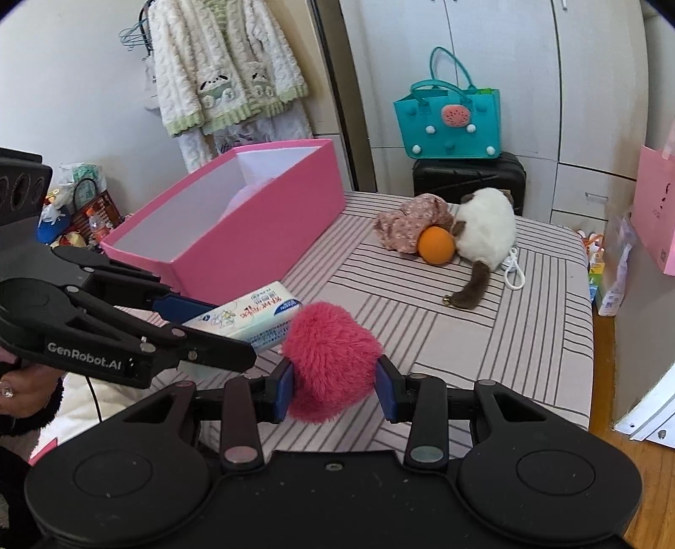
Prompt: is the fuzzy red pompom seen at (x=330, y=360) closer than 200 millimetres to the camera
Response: Yep

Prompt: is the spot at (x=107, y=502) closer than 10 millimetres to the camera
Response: Nope

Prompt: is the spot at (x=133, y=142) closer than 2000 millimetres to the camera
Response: Yep

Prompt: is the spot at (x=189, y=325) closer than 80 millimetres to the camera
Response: Nope

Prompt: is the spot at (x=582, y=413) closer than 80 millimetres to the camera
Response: Nope

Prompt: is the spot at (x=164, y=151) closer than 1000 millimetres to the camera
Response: Nope

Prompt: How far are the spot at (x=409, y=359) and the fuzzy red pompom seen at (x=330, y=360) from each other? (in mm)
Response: 138

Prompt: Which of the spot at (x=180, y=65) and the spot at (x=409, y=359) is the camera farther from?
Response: spot at (x=180, y=65)

